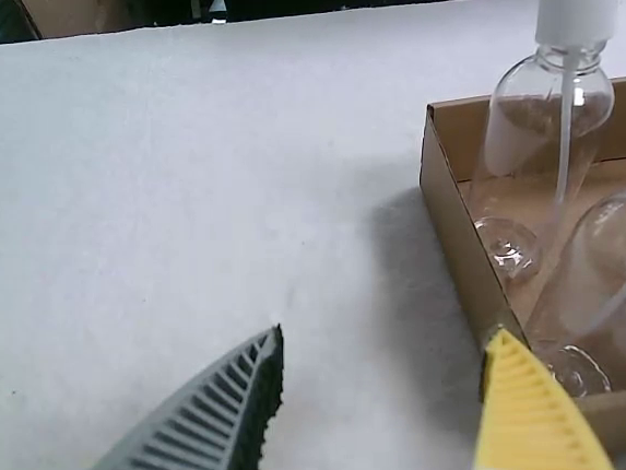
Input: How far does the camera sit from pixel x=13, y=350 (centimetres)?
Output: 25.6
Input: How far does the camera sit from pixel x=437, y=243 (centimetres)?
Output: 27.5
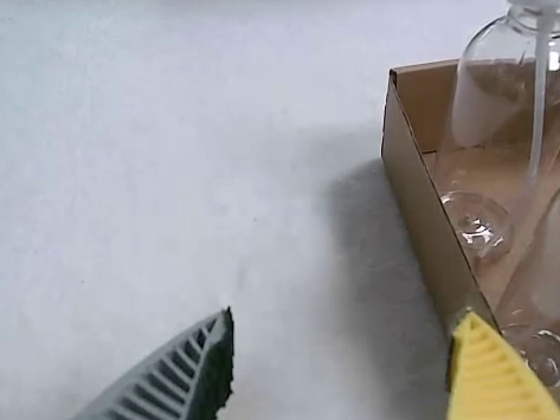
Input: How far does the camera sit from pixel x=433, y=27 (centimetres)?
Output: 38.3
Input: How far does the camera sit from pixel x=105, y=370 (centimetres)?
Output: 23.4
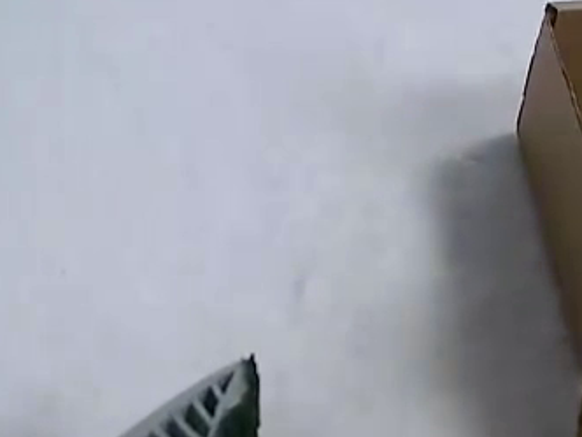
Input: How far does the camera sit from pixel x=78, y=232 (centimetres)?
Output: 28.2
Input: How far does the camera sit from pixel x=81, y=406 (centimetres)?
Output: 24.0
